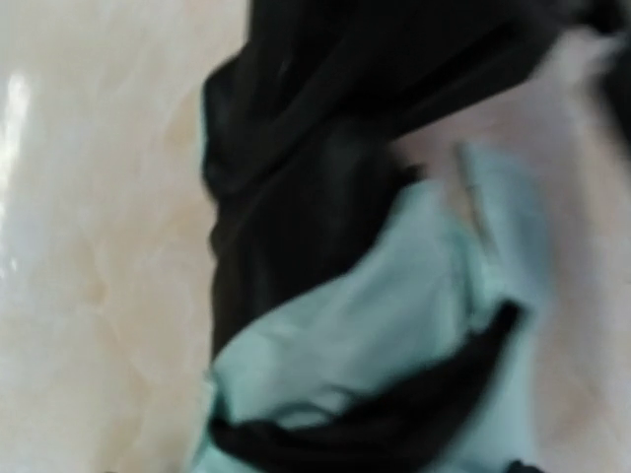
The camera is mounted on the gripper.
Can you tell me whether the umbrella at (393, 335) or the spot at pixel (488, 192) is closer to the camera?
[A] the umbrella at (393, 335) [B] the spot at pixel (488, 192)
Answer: A
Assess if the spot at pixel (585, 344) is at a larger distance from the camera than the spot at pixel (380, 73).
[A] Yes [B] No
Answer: A
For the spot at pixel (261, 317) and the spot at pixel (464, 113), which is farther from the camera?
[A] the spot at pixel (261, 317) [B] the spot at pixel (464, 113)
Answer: B
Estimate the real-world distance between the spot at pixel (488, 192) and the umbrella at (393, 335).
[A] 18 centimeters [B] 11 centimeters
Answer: B
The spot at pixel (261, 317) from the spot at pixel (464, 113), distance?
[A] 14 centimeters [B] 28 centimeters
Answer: A
